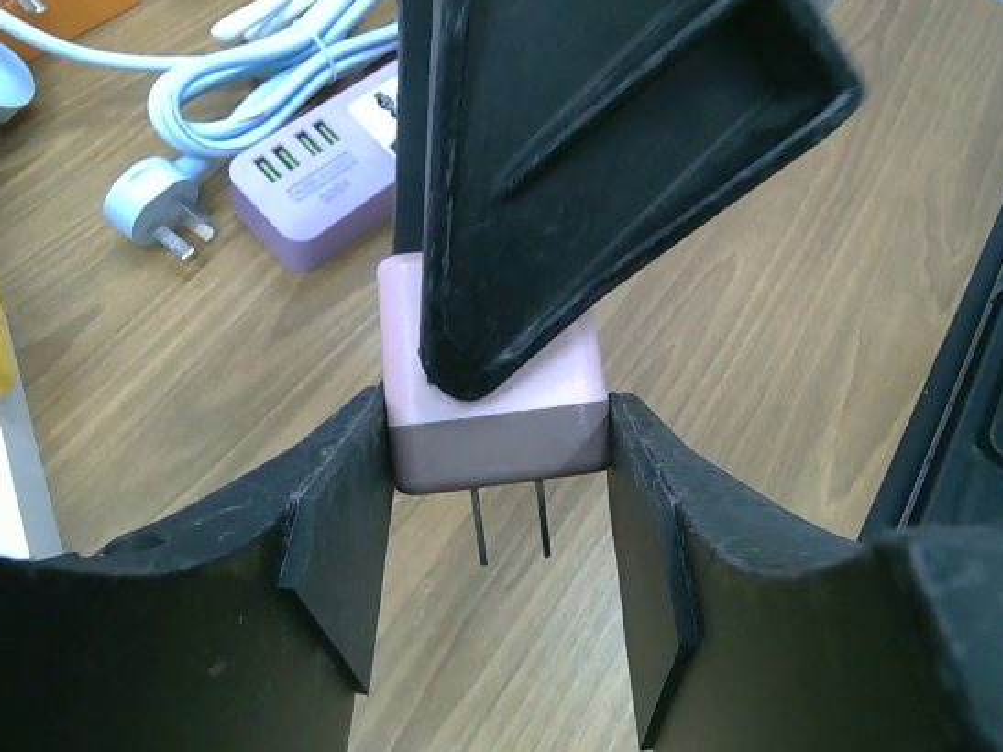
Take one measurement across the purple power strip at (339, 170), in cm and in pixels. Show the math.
Physical span ≈ 5.7 cm
Opposite edges: (303, 115), (376, 228)
Span in pixels = sqrt((376 - 303)^2 + (228 - 115)^2) = 135 px
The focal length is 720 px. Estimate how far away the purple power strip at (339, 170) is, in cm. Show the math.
Depth = focal length * physical span / span in pixels = 720 * 5.7 / 135 = 30.4 cm
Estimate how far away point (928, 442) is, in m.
0.337
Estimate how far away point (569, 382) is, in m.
0.129
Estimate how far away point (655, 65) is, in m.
0.104
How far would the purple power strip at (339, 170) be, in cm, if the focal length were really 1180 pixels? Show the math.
Depth = focal length * physical span / span in pixels = 1180 * 5.7 / 135 = 49.8 cm
